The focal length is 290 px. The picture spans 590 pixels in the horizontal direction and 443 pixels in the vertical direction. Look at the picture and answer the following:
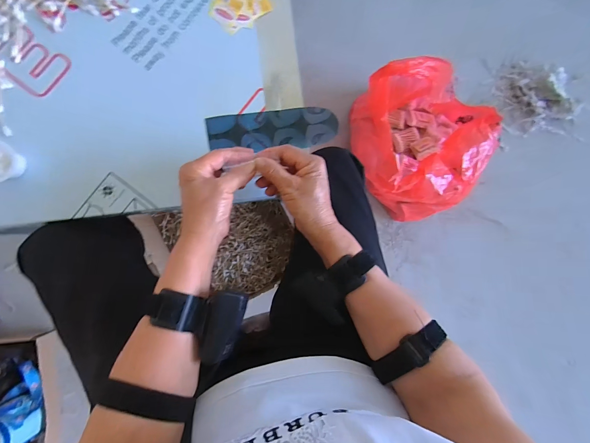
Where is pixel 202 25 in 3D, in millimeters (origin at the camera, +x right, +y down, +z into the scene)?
(-137, -290, 422)

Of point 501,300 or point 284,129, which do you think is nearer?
point 284,129

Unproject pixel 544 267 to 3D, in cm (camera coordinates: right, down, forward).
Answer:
(69.4, 13.0, 79.7)

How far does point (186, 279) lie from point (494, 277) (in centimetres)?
103.8

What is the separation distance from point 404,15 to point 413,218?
1159mm

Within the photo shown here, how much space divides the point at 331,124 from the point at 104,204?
0.35 metres

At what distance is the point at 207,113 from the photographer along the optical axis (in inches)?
16.51

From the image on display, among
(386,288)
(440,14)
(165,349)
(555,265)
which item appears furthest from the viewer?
(440,14)

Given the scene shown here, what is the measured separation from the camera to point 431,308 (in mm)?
1232

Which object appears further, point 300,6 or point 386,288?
point 300,6

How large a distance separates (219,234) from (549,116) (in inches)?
45.52

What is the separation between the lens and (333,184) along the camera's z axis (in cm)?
48.6

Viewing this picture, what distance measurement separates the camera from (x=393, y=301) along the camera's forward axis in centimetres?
29.0

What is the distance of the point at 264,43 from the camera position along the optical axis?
0.42 metres

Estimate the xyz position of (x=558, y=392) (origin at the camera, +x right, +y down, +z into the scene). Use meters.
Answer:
(0.769, 0.500, 0.833)

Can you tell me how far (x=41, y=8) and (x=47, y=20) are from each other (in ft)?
0.06

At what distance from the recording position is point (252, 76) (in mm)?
424

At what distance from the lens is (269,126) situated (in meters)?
0.42

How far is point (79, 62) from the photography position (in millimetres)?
407

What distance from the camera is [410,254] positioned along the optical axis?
90.5 centimetres

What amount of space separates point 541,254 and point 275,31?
0.91 meters

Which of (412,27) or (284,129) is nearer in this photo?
(284,129)

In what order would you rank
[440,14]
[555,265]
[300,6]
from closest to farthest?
[555,265] → [300,6] → [440,14]
